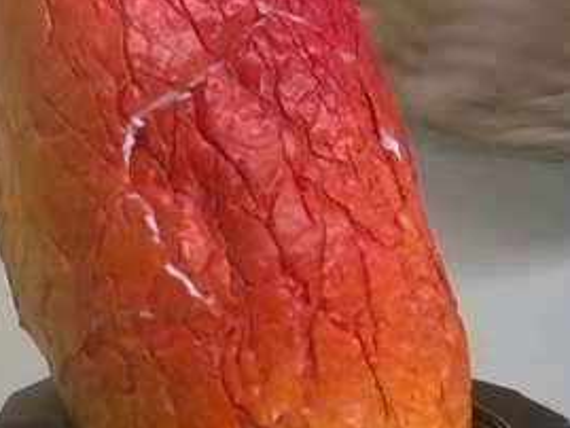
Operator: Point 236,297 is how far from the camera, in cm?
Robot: About 6.8 centimeters
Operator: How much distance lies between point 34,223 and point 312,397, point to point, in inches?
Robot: About 1.2 inches
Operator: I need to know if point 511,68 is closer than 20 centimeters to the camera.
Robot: No
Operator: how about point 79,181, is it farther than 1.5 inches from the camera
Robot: Yes
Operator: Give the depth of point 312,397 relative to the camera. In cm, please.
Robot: About 6.6 centimeters
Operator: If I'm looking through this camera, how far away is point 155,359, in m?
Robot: About 0.067 meters
